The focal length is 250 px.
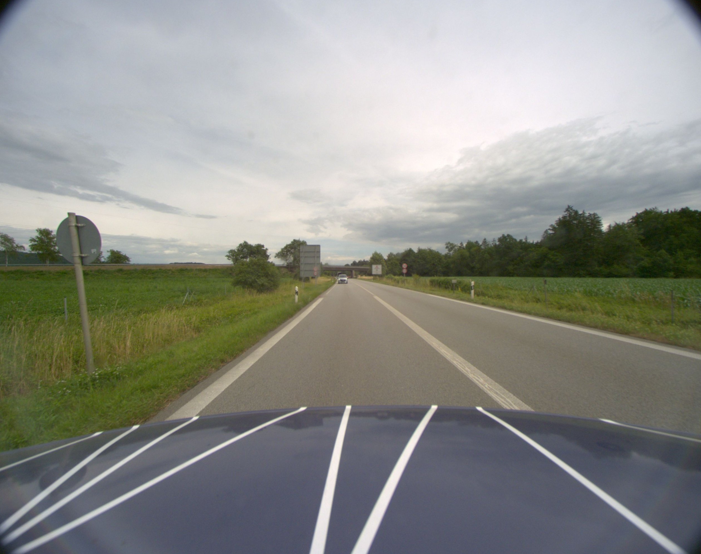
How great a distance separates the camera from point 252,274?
2521cm

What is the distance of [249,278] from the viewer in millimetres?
26185

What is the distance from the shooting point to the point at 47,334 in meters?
7.26

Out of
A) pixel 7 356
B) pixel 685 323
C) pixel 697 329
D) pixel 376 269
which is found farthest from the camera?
pixel 376 269

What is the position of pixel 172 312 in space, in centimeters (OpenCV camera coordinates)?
(-845, 169, 1199)

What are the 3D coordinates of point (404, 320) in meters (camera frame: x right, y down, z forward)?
(1.90, 1.54, 8.96)

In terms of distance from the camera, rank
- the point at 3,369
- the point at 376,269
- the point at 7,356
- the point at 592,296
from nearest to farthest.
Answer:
the point at 3,369 < the point at 7,356 < the point at 592,296 < the point at 376,269

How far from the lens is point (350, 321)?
9115 millimetres

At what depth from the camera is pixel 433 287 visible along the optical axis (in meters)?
31.3

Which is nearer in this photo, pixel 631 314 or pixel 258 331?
pixel 258 331

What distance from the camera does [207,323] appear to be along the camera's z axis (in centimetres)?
1072

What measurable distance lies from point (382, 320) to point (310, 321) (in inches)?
106

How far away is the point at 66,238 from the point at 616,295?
2495 centimetres

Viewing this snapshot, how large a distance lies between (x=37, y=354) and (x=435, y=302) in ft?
47.8

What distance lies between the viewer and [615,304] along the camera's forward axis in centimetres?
1384

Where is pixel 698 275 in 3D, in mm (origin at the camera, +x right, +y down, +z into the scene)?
(104239, -552, 76823)

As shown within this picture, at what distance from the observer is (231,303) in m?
17.5

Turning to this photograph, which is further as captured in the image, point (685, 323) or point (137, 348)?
point (685, 323)

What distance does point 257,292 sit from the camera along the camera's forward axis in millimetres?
24441

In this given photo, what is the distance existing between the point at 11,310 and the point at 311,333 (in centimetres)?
1969

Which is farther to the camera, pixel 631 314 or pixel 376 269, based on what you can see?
pixel 376 269

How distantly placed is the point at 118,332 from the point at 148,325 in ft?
3.29

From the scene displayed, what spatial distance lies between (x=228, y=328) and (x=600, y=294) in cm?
2306
